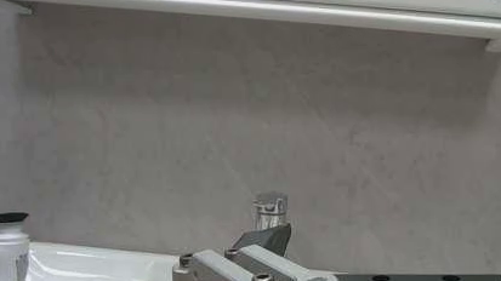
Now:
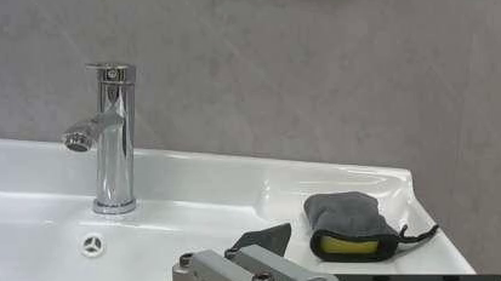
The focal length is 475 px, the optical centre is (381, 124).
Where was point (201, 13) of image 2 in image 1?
[342, 142]
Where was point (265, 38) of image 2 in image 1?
[398, 163]
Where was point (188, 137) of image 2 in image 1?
[327, 257]
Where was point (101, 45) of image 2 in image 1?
[255, 173]
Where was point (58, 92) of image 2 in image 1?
[219, 215]
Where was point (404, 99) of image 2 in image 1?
out of view
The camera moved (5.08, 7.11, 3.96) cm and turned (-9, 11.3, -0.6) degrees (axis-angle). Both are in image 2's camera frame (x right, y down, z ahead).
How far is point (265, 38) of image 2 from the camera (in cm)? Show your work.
Match in image 1: (398, 163)
Lens distortion: small
With the camera's turn undone = (398, 163) rotated by (9, -11.3, 0.6) degrees = (303, 88)
Parallax in y = 88 − 38 = 50 px
Pixels from centre = 88 − 124 = -36 px
Depth = (focal length × move down − pixels from centre × move ahead) / parallax = (475 × 7.11 − (-36) × 3.96) / 50 = (3377.25 − (-142.56)) / 50 = 3519.81 / 50 = 70.4 cm
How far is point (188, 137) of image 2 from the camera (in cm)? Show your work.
Match in image 1: (327, 257)
Lens distortion: small
With the camera's turn undone = (327, 257) rotated by (9, -11.3, 0.6) degrees = (231, 182)
Parallax in y = 182 − 137 = 45 px
Pixels from centre = 182 − 124 = 58 px
Depth = (focal length × move down − pixels from centre × move ahead) / parallax = (475 × 7.11 − 58 × 3.96) / 45 = (3377.25 − 229.68) / 45 = 3147.57 / 45 = 69.9 cm
